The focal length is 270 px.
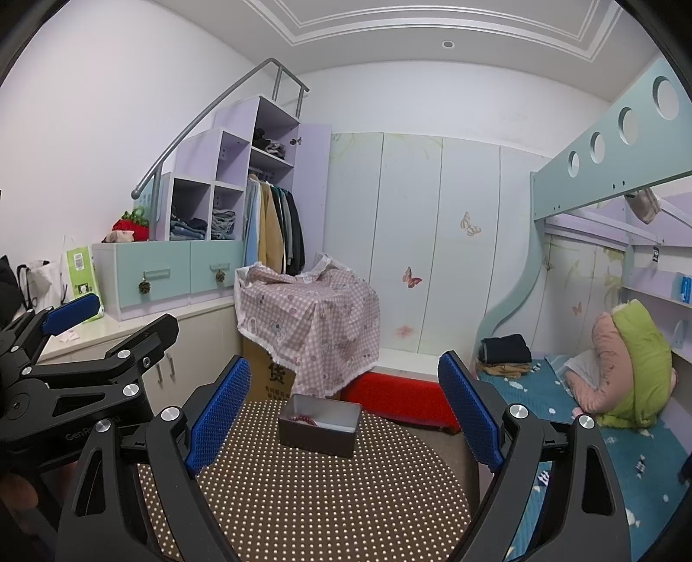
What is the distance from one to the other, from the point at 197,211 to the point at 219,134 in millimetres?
416

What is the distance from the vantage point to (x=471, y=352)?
63.80 inches

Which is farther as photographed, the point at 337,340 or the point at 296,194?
the point at 296,194

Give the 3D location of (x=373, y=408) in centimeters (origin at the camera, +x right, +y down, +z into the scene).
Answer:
(20.5, 73.5, 151.6)

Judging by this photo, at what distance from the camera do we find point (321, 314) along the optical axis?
1.137m

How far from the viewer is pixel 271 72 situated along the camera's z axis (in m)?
1.772

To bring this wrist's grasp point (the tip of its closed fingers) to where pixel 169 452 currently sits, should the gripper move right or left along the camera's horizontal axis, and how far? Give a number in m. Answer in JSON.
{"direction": "left", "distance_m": 0.048}

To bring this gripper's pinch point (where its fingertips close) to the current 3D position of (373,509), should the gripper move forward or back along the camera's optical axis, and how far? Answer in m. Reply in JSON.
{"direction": "forward", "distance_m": 0.176}

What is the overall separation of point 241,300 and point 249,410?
792 millimetres

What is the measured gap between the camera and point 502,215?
1.435 metres

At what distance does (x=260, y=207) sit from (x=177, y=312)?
2.449ft

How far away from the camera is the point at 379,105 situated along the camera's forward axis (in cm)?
161.7

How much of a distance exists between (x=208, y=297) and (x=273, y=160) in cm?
99.2

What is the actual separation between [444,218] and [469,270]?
0.365 metres

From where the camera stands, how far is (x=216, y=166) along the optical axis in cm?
112.7

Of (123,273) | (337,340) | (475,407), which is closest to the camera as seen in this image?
(475,407)

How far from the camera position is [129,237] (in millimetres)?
807

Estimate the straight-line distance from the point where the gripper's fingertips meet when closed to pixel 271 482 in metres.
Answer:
0.373

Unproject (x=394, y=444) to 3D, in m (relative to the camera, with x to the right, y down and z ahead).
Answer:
(0.109, 0.313, 0.465)

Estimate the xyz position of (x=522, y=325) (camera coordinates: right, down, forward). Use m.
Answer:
(1.199, 0.242, 1.460)

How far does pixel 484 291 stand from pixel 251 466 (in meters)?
1.619

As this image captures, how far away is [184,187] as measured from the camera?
109.9cm

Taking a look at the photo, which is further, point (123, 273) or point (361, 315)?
point (361, 315)

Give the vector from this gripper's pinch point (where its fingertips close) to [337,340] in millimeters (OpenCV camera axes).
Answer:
(-15, 215, 1155)

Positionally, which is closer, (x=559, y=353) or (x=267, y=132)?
(x=559, y=353)

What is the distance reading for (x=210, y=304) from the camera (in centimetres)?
115.0

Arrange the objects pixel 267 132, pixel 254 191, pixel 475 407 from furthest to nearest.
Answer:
pixel 267 132
pixel 254 191
pixel 475 407
